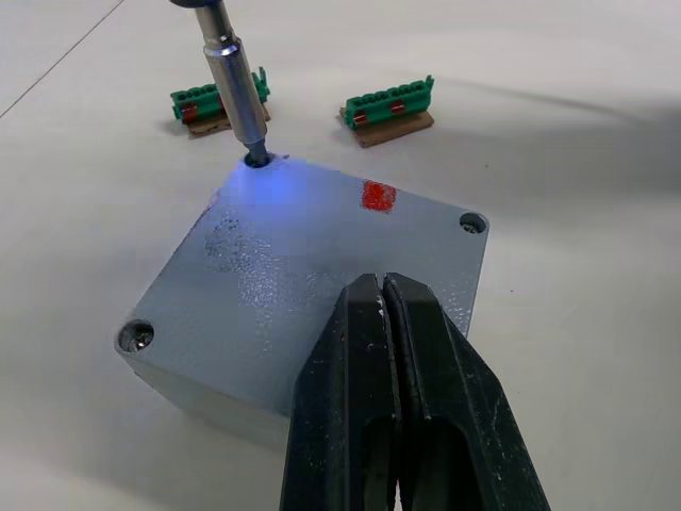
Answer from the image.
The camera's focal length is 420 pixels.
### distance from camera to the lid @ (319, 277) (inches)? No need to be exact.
4 inches.

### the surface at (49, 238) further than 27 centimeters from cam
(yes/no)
No.

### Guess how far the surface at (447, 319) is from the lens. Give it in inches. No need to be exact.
3 inches.

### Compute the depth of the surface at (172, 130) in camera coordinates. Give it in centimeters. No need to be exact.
20 centimeters.

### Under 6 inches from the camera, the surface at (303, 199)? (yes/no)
Yes.

